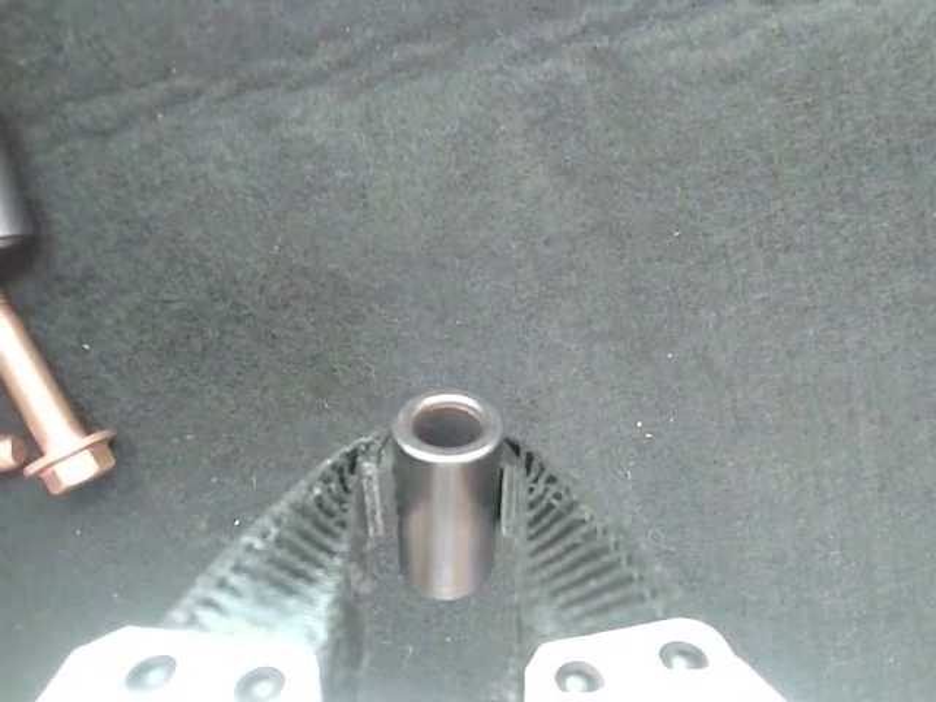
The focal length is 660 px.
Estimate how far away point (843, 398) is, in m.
0.175
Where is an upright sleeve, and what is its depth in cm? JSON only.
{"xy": [443, 506], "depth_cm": 11.6}
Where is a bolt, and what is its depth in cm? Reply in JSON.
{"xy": [43, 401], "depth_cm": 17.1}
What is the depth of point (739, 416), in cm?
17.6
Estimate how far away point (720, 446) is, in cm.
17.7
